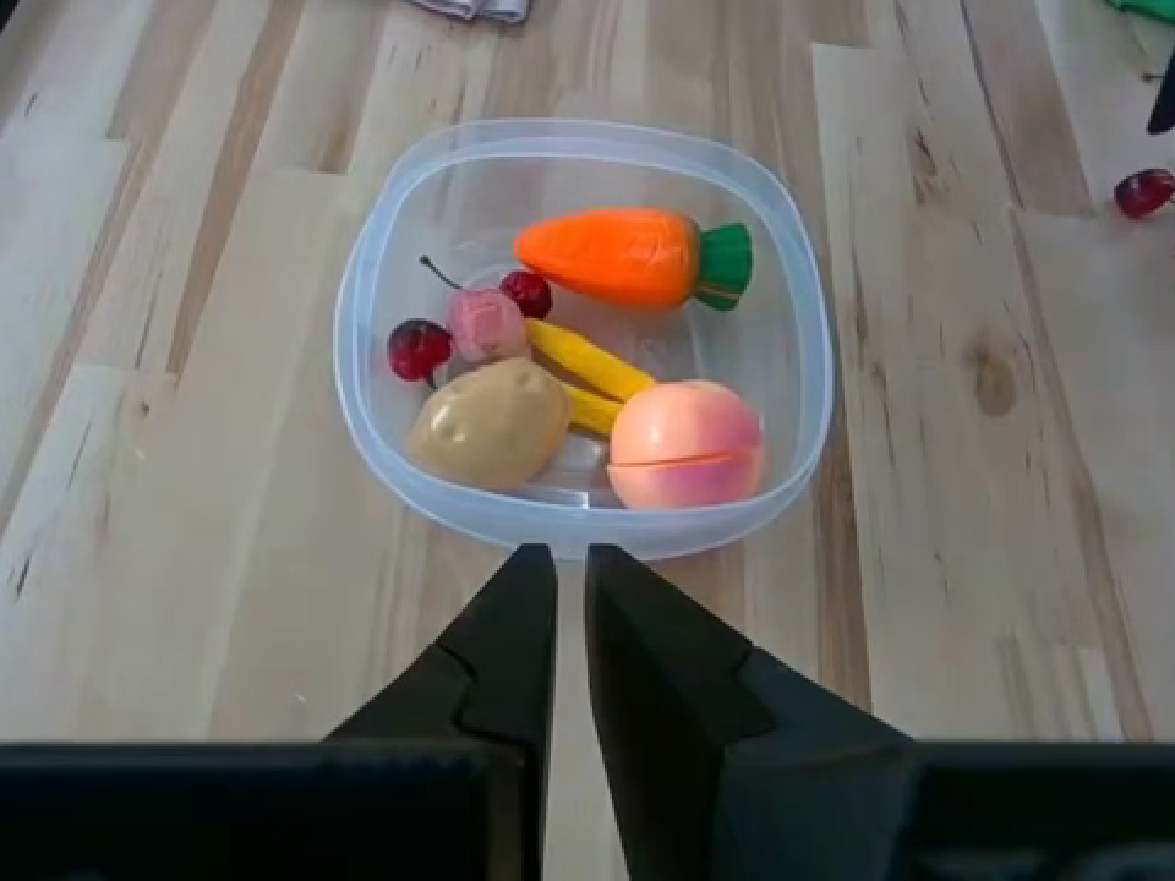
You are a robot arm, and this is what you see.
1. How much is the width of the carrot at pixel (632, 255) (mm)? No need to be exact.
approximately 37mm
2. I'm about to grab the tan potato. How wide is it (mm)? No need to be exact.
approximately 45mm
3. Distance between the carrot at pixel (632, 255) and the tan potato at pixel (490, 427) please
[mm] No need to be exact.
approximately 91mm
